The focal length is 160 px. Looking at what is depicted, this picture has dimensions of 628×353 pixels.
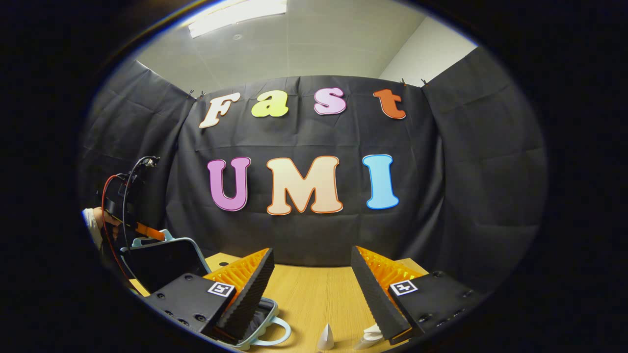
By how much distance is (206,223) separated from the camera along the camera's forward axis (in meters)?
0.752

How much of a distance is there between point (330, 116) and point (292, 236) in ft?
2.547

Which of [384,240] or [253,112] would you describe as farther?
[253,112]

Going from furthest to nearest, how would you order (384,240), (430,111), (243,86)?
(243,86) → (430,111) → (384,240)

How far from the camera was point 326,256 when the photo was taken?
71.2 cm

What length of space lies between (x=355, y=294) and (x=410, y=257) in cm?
49.4

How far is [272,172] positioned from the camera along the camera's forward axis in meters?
0.776

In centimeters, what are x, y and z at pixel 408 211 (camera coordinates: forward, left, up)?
(71.9, -50.9, -18.2)

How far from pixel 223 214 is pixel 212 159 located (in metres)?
0.383

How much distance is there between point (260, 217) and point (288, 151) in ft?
1.359

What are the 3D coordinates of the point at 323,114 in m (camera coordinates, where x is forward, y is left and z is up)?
(0.844, -0.052, 0.444)

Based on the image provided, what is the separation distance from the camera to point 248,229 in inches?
29.17

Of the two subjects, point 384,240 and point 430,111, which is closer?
point 384,240

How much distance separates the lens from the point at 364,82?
0.879m

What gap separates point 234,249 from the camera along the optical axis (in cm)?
74.1

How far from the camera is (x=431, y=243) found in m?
0.708

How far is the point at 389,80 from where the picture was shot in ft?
5.082

